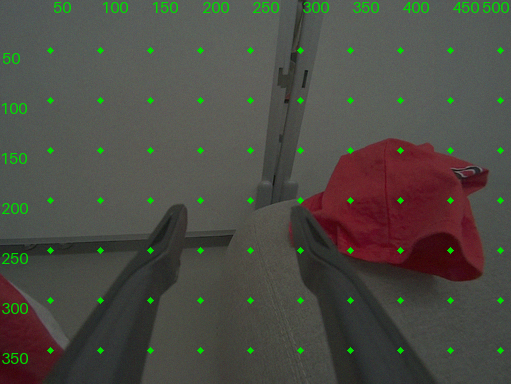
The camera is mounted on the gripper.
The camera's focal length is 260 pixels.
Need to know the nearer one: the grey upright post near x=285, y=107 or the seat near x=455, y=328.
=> Going with the seat.
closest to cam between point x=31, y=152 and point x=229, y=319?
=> Closer: point x=229, y=319
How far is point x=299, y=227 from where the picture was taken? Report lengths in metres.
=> 0.099 meters.
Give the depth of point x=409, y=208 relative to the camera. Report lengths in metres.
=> That's 0.262 meters.
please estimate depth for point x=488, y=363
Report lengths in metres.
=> Maybe 0.203 meters.
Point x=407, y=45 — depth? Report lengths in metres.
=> I'd say 0.581 meters.
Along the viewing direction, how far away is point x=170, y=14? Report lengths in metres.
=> The depth is 0.458 meters.
